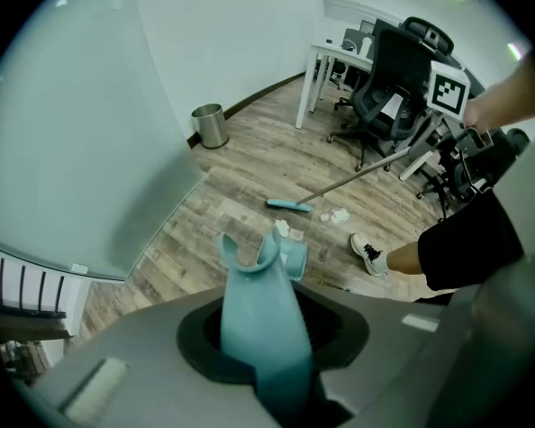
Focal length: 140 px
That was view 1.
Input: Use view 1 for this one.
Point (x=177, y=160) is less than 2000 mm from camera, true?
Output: yes
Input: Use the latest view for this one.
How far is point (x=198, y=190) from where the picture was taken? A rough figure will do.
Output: 852 mm
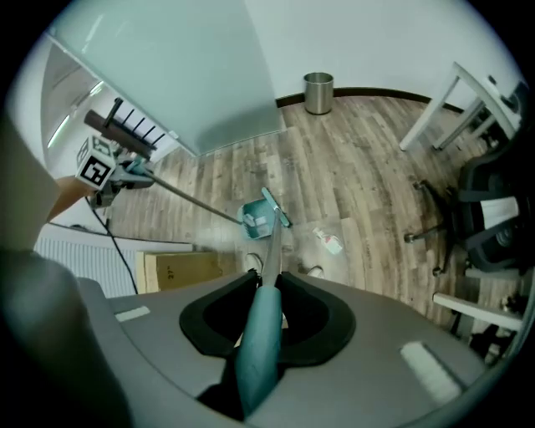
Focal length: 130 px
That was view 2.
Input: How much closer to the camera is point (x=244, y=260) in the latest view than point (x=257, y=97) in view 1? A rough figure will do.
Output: 705 mm
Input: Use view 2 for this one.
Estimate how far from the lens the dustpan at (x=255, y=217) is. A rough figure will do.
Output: 808 mm
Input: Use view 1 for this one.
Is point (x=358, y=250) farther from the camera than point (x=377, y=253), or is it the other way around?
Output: point (x=358, y=250)
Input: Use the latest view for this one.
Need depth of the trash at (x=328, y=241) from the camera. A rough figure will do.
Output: 669 mm
